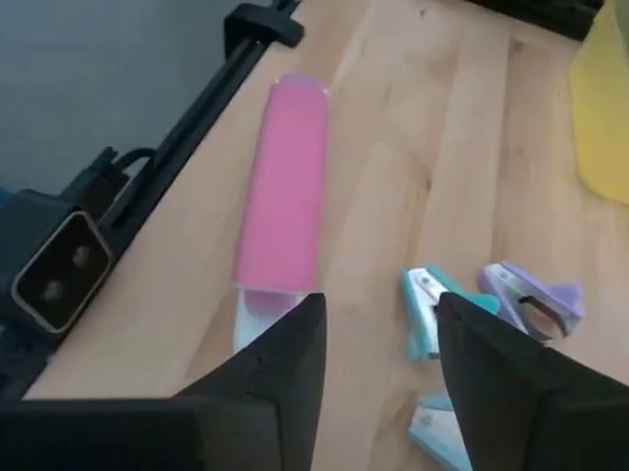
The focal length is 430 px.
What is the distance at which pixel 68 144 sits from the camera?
1267mm

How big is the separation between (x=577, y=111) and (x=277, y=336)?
14.43 inches

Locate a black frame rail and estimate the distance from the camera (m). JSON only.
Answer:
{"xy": [180, 144], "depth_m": 0.272}

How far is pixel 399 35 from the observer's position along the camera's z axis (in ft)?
1.23

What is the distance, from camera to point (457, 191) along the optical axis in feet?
0.93

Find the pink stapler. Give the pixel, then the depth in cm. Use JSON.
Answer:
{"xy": [281, 183], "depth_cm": 17.4}

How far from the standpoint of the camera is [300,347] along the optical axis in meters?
0.07

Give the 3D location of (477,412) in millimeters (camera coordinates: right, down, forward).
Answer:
(32, 34, 79)

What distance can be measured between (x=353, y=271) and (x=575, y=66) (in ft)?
1.01

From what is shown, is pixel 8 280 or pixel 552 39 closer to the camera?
pixel 8 280

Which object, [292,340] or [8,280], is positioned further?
[8,280]

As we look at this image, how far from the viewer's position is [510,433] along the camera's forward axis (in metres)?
0.07

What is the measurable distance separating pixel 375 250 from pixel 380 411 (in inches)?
3.53

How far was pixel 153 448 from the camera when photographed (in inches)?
1.42

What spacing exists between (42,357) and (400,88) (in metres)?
0.29

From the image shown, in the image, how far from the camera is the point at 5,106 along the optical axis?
1.32 meters

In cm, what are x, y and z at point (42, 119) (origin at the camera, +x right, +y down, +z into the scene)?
(-79.7, -34.2, 130.8)

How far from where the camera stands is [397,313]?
8.98 inches
